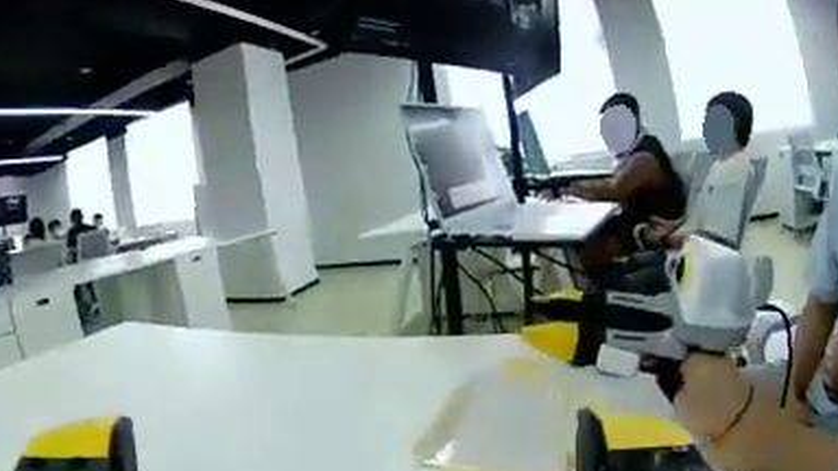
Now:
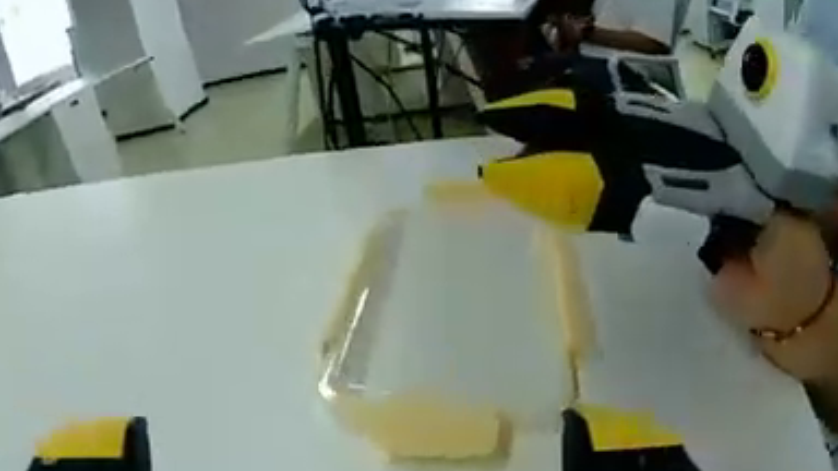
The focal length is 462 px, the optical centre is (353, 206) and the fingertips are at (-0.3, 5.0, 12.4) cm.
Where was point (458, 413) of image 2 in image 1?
out of view
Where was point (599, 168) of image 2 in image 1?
[578, 330]
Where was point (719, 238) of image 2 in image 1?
[662, 374]
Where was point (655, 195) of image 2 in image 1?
[608, 342]
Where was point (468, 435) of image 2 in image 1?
out of view
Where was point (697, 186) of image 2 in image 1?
[637, 339]
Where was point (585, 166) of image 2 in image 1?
[572, 329]
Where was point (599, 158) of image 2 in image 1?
[581, 325]
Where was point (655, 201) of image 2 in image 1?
[607, 346]
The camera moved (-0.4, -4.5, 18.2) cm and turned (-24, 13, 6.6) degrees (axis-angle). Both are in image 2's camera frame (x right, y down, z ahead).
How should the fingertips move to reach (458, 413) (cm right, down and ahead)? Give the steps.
Same point in image 1: out of view, so can't triangulate
Estimated depth ≈ 22.4 cm
Right of the camera ≈ 5.6 cm
Down from the camera ≈ 11.1 cm
From the fingertips = (right, down, depth) - fingertips = (5.6, 11.1, 22.4) - (-0.3, 5.0, 12.4) = (5.9, 6.1, 10.0) cm
Between the fingers? no
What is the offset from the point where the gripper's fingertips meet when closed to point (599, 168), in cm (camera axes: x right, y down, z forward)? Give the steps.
Same point in image 1: (578, 330)
Lens distortion: too large to triangulate
Estimated depth ≈ 16.3 cm
Right of the camera ≈ 9.7 cm
Down from the camera ≈ -1.5 cm
From the fingertips = (right, down, depth) - fingertips = (9.7, -1.5, 16.3) - (-0.3, 5.0, 12.4) = (10.0, -6.5, 3.9) cm
Between the fingers? no
